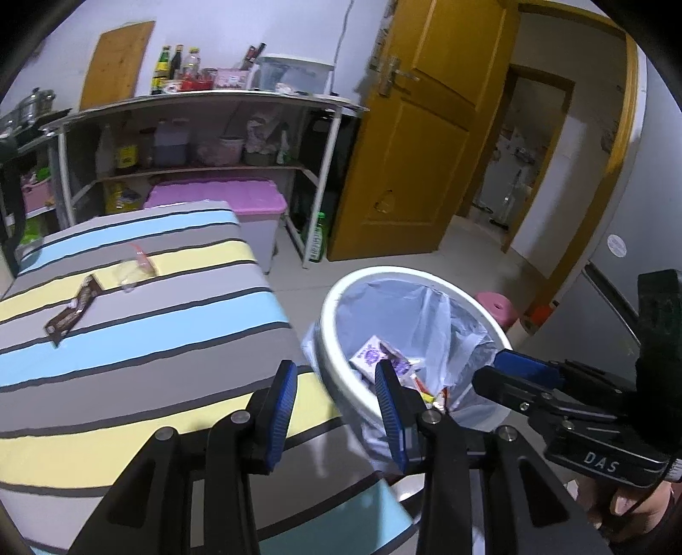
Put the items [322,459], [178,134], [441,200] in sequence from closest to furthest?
[322,459] < [178,134] < [441,200]

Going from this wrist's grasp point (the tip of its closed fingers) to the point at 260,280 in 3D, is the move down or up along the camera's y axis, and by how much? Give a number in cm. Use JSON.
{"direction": "up", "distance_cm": 5.4}

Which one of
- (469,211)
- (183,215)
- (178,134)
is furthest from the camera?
(469,211)

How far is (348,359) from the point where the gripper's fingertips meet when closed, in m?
0.235

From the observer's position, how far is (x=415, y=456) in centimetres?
6.4

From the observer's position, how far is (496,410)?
0.210 m

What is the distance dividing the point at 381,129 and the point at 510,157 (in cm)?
270.0

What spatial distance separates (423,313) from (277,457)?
0.334 m

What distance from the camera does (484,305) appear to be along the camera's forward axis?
1.009 meters

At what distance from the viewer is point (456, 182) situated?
129.9 cm

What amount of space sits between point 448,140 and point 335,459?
54.43 inches

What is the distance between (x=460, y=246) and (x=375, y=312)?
1837 millimetres

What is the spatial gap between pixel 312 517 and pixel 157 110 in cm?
131.6

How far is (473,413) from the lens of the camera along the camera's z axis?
0.258 m

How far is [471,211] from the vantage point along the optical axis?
2.631m

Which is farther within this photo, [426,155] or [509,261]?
[509,261]

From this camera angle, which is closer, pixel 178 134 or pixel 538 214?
pixel 178 134

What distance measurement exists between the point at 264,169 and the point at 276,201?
362 millimetres

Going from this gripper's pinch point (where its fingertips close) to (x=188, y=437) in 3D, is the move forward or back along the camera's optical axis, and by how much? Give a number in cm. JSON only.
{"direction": "back", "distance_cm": 6.4}

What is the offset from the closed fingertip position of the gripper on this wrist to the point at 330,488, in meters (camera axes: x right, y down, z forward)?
(-0.005, 0.091, 0.010)

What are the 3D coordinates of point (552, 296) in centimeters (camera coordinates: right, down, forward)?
(99.3, -1.1, 91.5)

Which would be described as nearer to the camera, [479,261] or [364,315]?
[364,315]

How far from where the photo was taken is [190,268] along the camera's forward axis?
26.4 cm

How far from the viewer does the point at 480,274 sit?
1627 millimetres

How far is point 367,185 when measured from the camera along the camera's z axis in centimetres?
104.4

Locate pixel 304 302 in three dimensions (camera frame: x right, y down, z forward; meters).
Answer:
(-0.133, 0.016, 1.020)

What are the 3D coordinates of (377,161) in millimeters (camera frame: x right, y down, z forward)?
(166, -572, 979)
